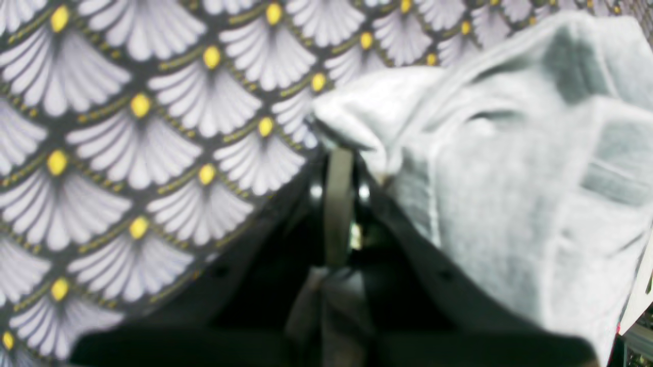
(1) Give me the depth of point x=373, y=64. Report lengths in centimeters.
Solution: Estimated at 11.3 cm.
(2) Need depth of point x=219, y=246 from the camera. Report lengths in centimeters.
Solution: Approximately 10.1 cm.
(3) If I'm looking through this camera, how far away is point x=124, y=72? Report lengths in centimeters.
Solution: It's about 7.8 cm away.
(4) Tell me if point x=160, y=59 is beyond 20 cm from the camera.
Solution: nope
